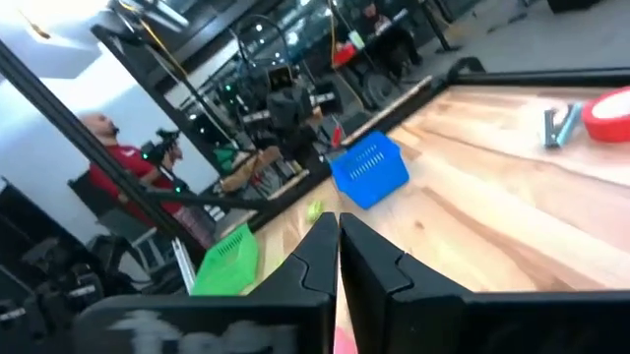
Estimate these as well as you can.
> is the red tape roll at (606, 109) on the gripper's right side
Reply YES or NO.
YES
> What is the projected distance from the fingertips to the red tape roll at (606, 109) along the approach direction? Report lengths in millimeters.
232mm
